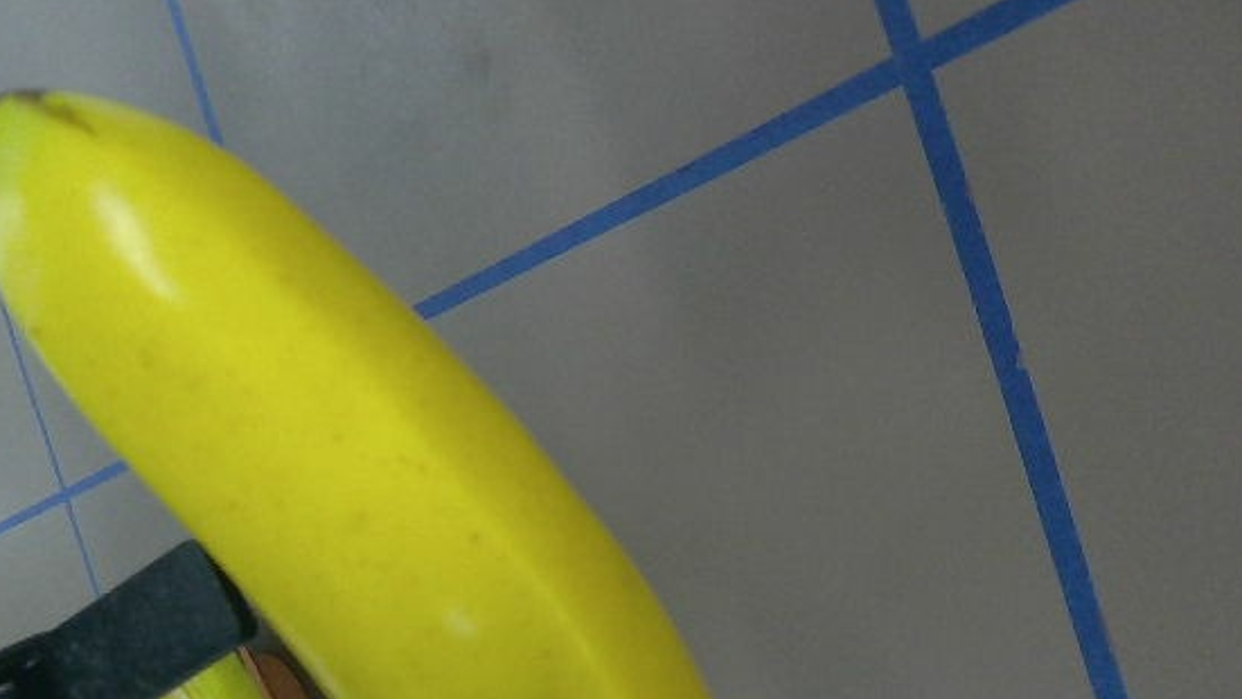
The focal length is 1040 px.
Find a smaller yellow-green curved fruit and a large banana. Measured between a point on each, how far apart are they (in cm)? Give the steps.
Smaller yellow-green curved fruit: pixel (222, 691), depth ~ 64.8 cm
Large banana: pixel (512, 673), depth ~ 12.2 cm
Difference across the image ~ 23.7 cm
Depth difference = 64.8 - 12.2 = 52.6 cm
Distance = sqrt(difference across the image**2 + depth difference**2) = sqrt(23.7**2 + 52.6**2) = 57.7 cm
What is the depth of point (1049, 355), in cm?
32.8
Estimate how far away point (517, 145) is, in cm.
45.8
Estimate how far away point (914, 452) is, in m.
0.365
